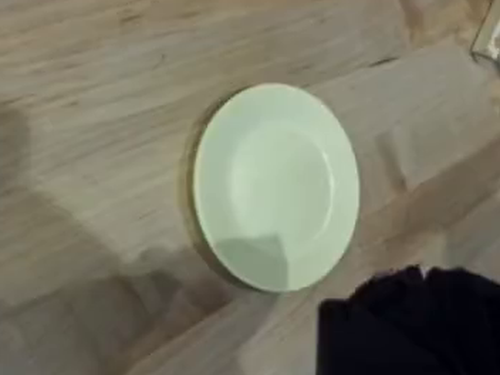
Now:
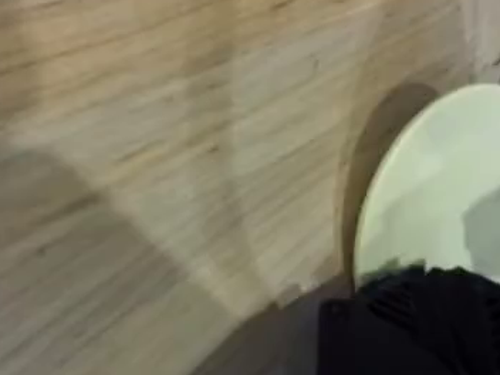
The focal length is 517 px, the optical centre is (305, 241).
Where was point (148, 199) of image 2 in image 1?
[21, 128]
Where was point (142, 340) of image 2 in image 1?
[15, 211]
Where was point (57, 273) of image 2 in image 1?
out of view
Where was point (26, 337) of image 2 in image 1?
out of view
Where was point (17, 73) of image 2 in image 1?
out of view
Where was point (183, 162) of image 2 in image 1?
[48, 109]
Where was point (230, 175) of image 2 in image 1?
[86, 121]
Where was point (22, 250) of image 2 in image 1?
out of view
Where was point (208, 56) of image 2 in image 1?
[67, 47]
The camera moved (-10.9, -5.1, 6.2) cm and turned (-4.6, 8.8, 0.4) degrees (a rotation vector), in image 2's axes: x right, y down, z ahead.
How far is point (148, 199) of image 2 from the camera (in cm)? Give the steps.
In image 1: (21, 128)
Lens distortion: small
Corrected for the turn = (21, 128) rotated by (4.6, -8.8, -0.4) degrees = (-102, 71)
Shift in x = -102 − 148 = -250 px
Pixels from centre = -102 − 305 = -407 px
Depth = (focal length × move right − pixels from centre × move ahead) ÷ shift = (517 × (-10.9) − (-407) × 6.2) ÷ (-250) = (-5635.3 − (-2523.4)) ÷ (-250) = -3111.9 ÷ (-250) = 12.4 cm
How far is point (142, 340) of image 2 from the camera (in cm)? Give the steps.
In image 1: (15, 211)
Lens distortion: small
Corrected for the turn = (15, 211) rotated by (4.6, -8.8, -0.4) degrees = (-104, 166)
Shift in x = -104 − 142 = -246 px
Pixels from centre = -104 − 305 = -409 px
Depth = (focal length × move right − pixels from centre × move ahead) ÷ shift = (517 × (-10.9) − (-409) × 6.2) ÷ (-246) = (-5635.3 − (-2535.8)) ÷ (-246) = -3099.5 ÷ (-246) = 12.6 cm
